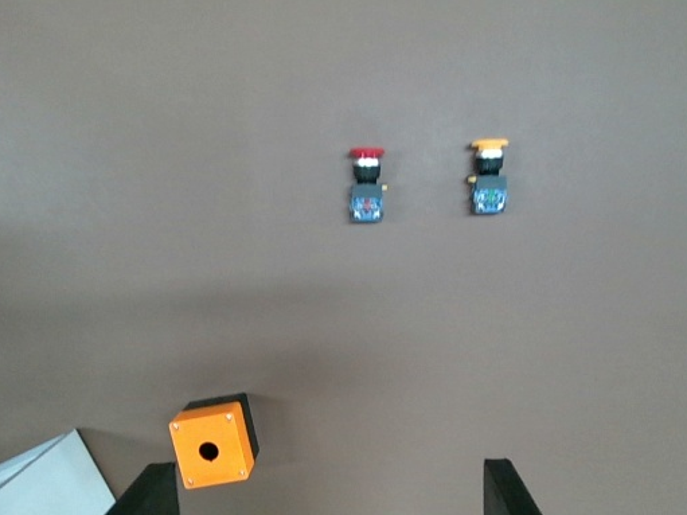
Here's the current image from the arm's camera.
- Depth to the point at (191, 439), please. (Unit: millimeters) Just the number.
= 552
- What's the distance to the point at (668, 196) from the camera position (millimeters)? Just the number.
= 565
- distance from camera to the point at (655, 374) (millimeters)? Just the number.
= 585
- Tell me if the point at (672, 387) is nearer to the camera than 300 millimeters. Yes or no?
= no
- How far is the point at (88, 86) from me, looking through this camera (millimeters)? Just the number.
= 584
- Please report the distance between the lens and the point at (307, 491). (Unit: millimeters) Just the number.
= 619
